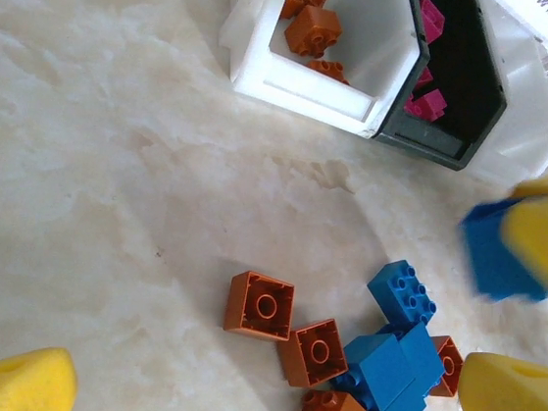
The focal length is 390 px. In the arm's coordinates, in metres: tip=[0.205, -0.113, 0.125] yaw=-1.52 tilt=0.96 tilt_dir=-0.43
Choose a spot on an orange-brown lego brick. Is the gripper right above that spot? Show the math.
Orange-brown lego brick: at (315, 30)
Going straight down, the gripper lands at: (131, 371)
Offset right in the image ~ 0.098 m
Offset up in the image ~ 0.246 m
Image right, in the arm's axes = (cos(yaw), sin(yaw)) = (cos(-1.52), sin(-1.52)) = (0.051, -0.999)
Image up, in the arm's axes = (-sin(yaw), cos(yaw)) = (0.999, 0.051)
Move = offset right * image right + offset up * image up = 0.098 * (0.051, -0.999) + 0.246 * (0.999, 0.051) = (0.251, -0.085) m
Goal = tip + move = (0.205, -0.113) + (0.251, -0.085) = (0.456, -0.198) m
Distance to move = sqrt(0.251**2 + (-0.085)**2) = 0.265 m
Lined up (within 0.02 m)? 0.265 >= 0.02, so no
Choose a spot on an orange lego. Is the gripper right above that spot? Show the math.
Orange lego: at (258, 312)
Going straight down, the gripper lands at: (131, 371)
Offset right in the image ~ 0.058 m
Offset up in the image ~ 0.031 m
Image right, in the arm's axes = (cos(yaw), sin(yaw)) = (cos(-1.52), sin(-1.52)) = (0.051, -0.999)
Image up, in the arm's axes = (-sin(yaw), cos(yaw)) = (0.999, 0.051)
Move = offset right * image right + offset up * image up = 0.058 * (0.051, -0.999) + 0.031 * (0.999, 0.051) = (0.034, -0.056) m
Goal = tip + move = (0.205, -0.113) + (0.034, -0.056) = (0.239, -0.169) m
Distance to move = sqrt(0.034**2 + (-0.056)**2) = 0.066 m
Lined up (within 0.02 m)? 0.066 >= 0.02, so no
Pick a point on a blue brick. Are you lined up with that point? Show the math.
Blue brick: at (395, 287)
Going straight down, the gripper lands at: (131, 371)
Offset right in the image ~ 0.174 m
Offset up in the image ~ 0.059 m
Image right, in the arm's axes = (cos(yaw), sin(yaw)) = (cos(-1.52), sin(-1.52)) = (0.051, -0.999)
Image up, in the arm's axes = (-sin(yaw), cos(yaw)) = (0.999, 0.051)
Move = offset right * image right + offset up * image up = 0.174 * (0.051, -0.999) + 0.059 * (0.999, 0.051) = (0.068, -0.171) m
Goal = tip + move = (0.205, -0.113) + (0.068, -0.171) = (0.273, -0.284) m
Distance to move = sqrt(0.068**2 + (-0.171)**2) = 0.184 m
Lined up (within 0.02 m)? 0.184 >= 0.02, so no
